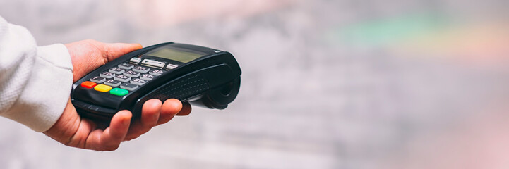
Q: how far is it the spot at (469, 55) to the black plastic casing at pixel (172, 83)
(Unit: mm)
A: ~331 mm
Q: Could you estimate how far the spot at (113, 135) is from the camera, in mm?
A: ~680 mm
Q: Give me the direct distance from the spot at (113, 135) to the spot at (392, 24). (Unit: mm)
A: ~352 mm
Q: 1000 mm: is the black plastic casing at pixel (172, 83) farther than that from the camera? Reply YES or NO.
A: NO
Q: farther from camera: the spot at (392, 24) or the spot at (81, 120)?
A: the spot at (392, 24)
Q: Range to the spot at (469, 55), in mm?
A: ~808 mm
